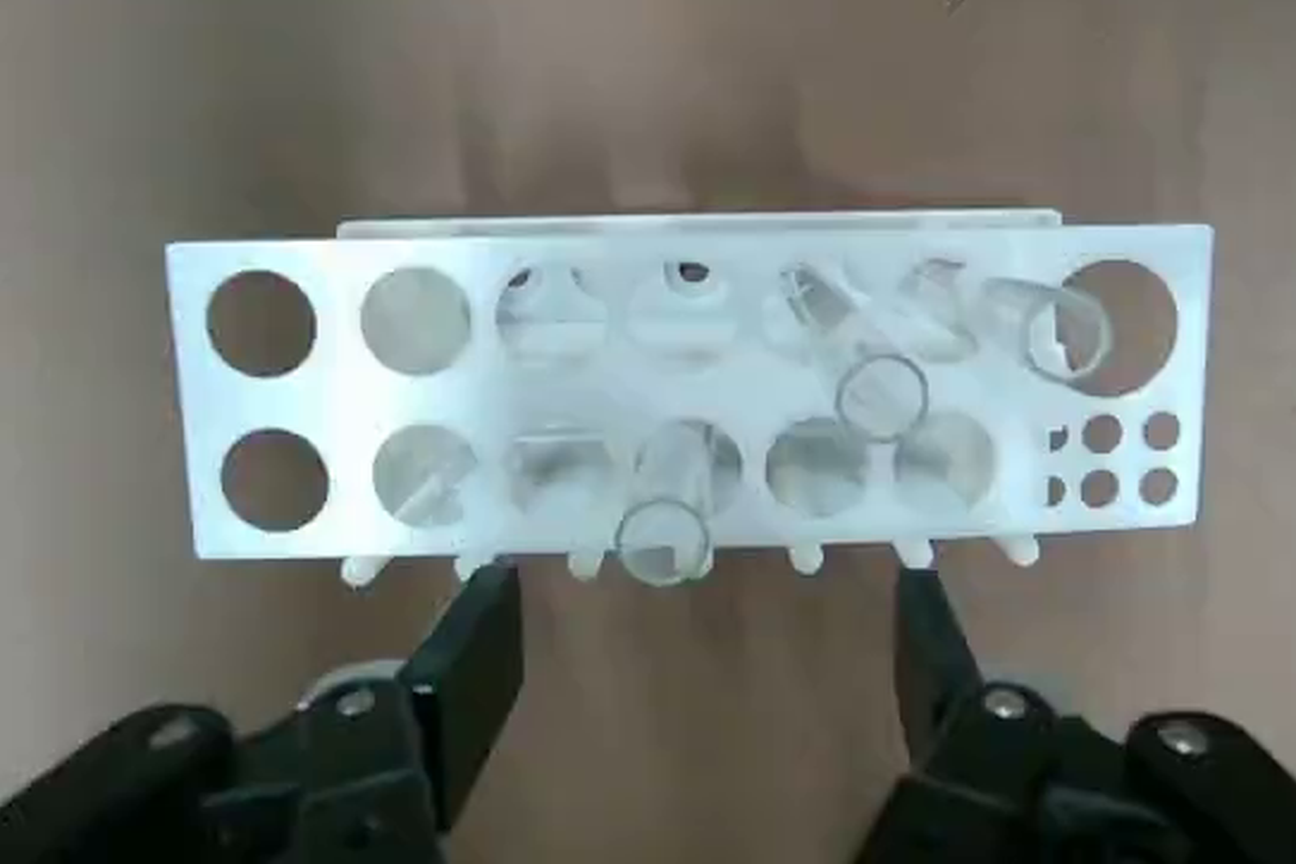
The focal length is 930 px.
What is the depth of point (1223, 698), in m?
0.317
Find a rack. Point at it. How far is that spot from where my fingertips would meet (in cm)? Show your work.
Where the fingertips would meet: at (712, 604), depth ~ 15.6 cm
Rack: at (683, 390), depth ~ 19.4 cm
Ahead = object depth - fingertip depth = 19.4 - 15.6 = 3.8 cm
Right of the fingertips ~ -0.8 cm
Down from the fingertips ~ -3.3 cm
Distance = sqrt(ahead**2 + right**2 + down**2) = sqrt(3.8**2 + (-0.8)**2 + (-3.3)**2) = 5.1 cm
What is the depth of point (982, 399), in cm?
20.2
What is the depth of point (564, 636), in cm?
30.2
